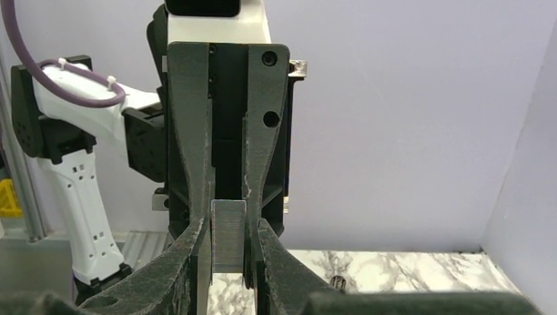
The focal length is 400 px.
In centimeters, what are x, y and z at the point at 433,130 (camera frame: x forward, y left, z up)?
(83.8, -31.6, 5.4)

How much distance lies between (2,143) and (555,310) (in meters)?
1.098

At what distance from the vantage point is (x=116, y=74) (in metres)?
0.743

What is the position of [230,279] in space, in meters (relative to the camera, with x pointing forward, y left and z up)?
(0.785, 0.098, -0.248)

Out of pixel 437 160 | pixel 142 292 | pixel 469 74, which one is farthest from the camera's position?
pixel 437 160

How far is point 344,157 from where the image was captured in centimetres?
85.2

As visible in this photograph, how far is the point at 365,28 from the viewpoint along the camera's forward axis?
2.443 ft

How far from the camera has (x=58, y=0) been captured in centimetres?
68.3

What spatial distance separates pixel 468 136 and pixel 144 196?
707 mm

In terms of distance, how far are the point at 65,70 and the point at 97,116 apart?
10.0 cm

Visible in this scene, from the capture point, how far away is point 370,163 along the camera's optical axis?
86.2 cm

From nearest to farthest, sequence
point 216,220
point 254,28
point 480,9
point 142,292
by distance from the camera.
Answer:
1. point 142,292
2. point 216,220
3. point 254,28
4. point 480,9

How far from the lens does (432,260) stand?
0.883 metres

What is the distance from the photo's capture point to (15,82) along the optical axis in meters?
0.436

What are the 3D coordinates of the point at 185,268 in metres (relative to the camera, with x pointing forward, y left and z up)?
(0.093, 0.023, -0.027)

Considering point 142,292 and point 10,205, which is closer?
point 142,292

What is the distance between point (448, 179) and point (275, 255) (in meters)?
0.871

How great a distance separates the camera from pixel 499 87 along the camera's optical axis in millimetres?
809

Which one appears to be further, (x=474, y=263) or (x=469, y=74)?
(x=474, y=263)

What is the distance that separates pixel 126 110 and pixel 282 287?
316 mm

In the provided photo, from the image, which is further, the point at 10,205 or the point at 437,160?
the point at 10,205

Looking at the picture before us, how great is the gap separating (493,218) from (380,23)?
0.524 metres

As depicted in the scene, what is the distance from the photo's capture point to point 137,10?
2.295 feet
